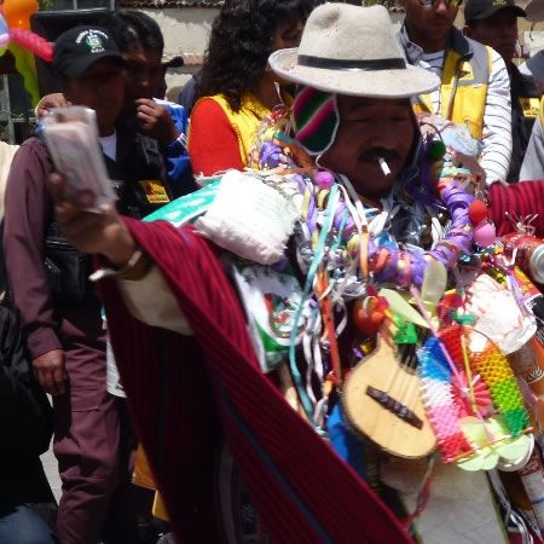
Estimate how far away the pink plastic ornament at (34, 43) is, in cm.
518.4
